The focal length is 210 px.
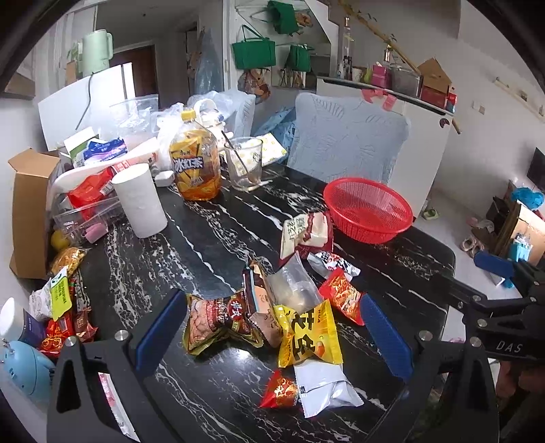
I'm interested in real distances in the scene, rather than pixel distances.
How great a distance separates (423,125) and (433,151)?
0.705 ft

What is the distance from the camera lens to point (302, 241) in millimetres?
320

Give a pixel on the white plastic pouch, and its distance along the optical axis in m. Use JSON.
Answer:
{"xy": [324, 385], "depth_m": 0.159}

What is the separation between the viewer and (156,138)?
1.671ft

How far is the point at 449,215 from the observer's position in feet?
5.462

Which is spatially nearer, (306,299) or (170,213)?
(306,299)

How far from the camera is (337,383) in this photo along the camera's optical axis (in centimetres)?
15.9

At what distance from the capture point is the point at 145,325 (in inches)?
2.76

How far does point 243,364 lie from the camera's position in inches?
8.23

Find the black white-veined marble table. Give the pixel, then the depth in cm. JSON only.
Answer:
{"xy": [211, 238], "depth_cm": 36.4}

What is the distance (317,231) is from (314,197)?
0.170 metres

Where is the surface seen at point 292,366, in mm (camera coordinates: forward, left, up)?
(205, -24, -157)

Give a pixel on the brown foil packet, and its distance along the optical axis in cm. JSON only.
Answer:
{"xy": [218, 323], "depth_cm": 20.1}

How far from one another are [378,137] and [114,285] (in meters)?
0.810

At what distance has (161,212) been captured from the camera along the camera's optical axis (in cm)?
37.2

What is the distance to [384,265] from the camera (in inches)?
12.53

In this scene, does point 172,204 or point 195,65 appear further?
point 195,65

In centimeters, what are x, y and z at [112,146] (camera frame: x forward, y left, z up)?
(43.6, 45.5, 24.2)

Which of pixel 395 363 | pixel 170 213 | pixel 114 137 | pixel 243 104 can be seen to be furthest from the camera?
pixel 243 104

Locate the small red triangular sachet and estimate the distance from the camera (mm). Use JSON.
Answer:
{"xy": [279, 391], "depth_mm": 160}

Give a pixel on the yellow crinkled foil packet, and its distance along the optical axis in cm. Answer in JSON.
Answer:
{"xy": [308, 335], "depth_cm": 18.9}

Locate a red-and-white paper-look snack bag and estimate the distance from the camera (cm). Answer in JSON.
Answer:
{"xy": [306, 232], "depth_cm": 31.8}

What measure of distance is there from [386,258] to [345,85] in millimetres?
1648
